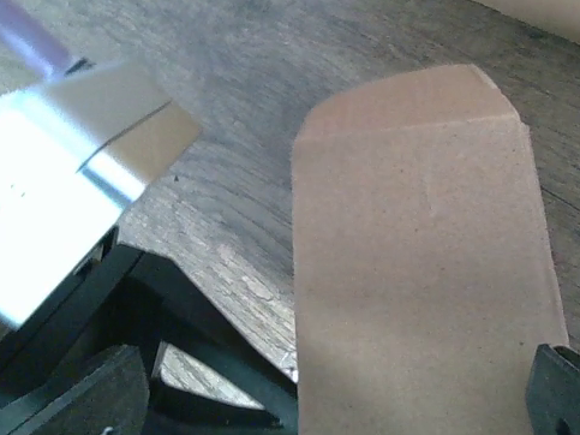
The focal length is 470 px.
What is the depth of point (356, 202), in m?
0.125
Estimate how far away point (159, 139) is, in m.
0.088
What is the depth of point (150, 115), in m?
0.092
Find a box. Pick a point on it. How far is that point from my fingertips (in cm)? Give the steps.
Where the fingertips would meet: at (338, 373), depth: about 9.5 cm
Box: at (426, 295), depth: about 11.2 cm
Forward = object depth - fingertip depth = 11.2 - 9.5 = 1.7 cm
Right of the fingertips: about 2.2 cm
Down from the fingertips: about -1.3 cm
Distance = sqrt(forward^2 + right^2 + down^2) = sqrt(1.7^2 + 2.2^2 + (-1.3)^2) = 3.1 cm
